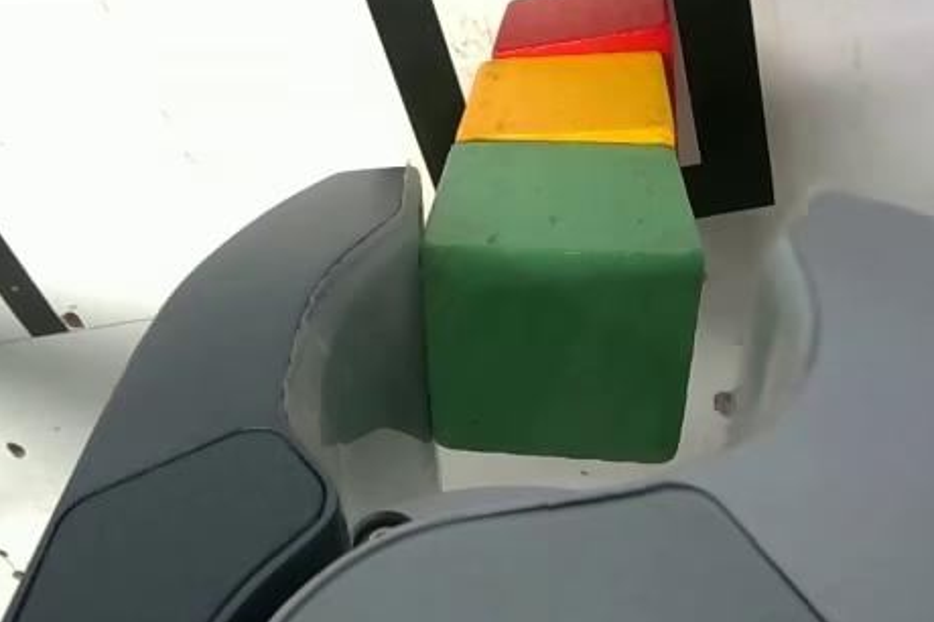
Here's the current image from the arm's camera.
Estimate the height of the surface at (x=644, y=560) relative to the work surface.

~177 mm

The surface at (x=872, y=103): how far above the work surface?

~0 mm

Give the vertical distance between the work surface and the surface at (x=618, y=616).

~181 mm

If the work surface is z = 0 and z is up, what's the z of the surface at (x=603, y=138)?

~81 mm

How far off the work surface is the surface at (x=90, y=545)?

~179 mm

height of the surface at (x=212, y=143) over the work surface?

~0 mm

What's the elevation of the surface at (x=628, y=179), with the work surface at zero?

~96 mm

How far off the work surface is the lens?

~213 mm

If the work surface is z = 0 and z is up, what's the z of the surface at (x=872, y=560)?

~174 mm

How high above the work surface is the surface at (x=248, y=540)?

~176 mm

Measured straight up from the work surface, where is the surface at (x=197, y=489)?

~172 mm

